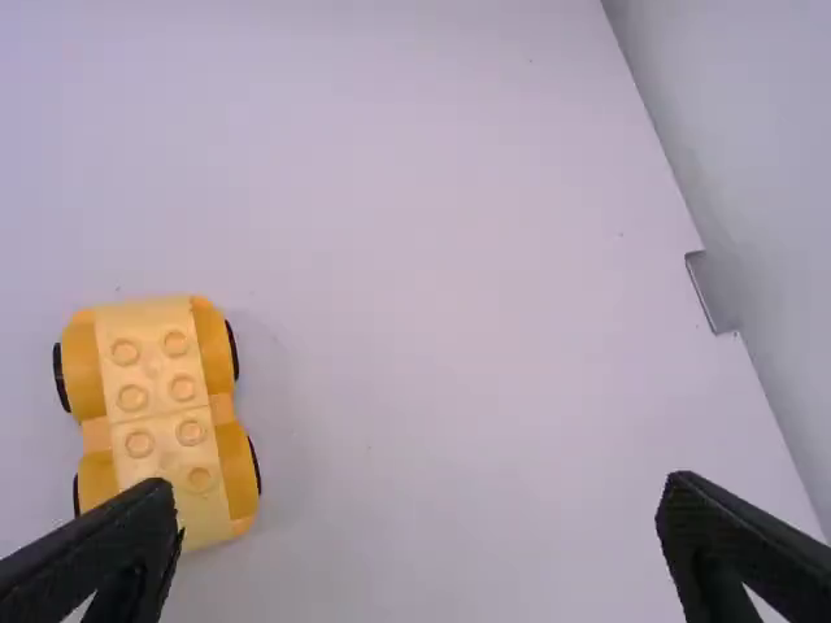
On a centred gripper, which side is a bumper pad against the car least needed, left or right?
A) right B) left
-> A
Moving the car away from the photo's centre by pushing: which side is the pusher on, right or left?
A) left B) right
-> B
In a sideways sweep starting at the far left edge of the camera view, does the gripper line up with the dark wheel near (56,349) before or after its current spot?
A) before B) after
-> A
